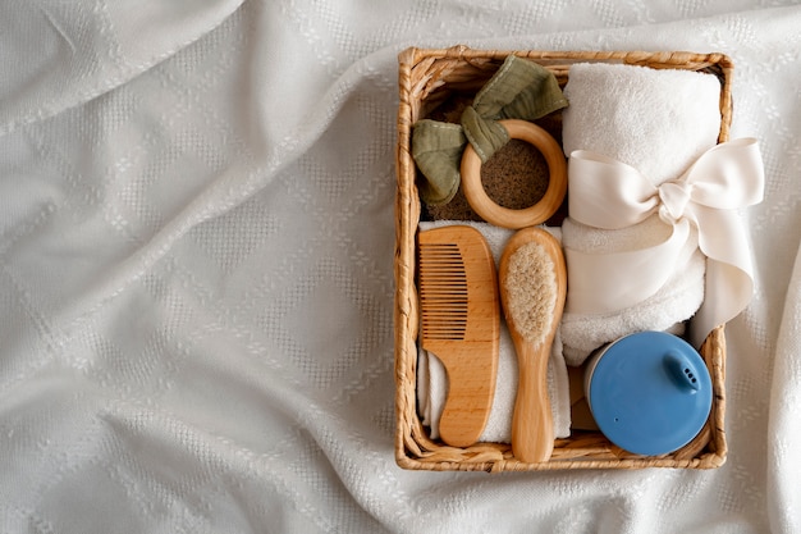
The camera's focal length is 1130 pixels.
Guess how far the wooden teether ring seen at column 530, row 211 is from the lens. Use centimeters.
Estimated at 74.0 centimeters.
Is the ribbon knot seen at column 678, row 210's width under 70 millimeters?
No
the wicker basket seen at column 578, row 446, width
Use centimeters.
23.0 centimeters, roughly.
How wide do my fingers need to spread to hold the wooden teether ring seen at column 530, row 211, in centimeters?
roughly 7.1 centimeters
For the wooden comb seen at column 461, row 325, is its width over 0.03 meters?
Yes
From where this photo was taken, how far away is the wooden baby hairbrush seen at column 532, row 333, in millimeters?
Its depth is about 720 millimeters.
